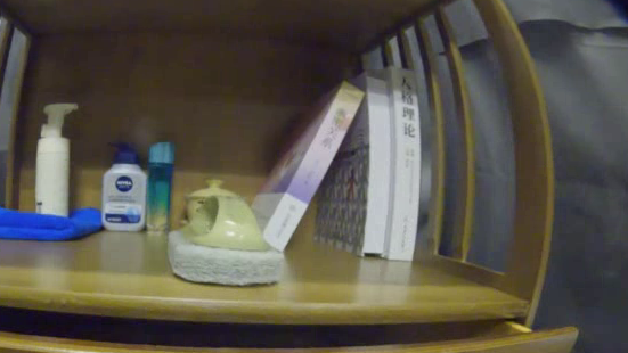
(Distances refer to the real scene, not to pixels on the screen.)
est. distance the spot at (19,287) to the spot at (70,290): 3.1 centimeters
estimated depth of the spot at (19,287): 13.9 centimeters
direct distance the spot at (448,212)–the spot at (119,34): 53.8 centimeters
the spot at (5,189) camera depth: 38.7 centimeters
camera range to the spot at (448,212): 39.6 centimeters
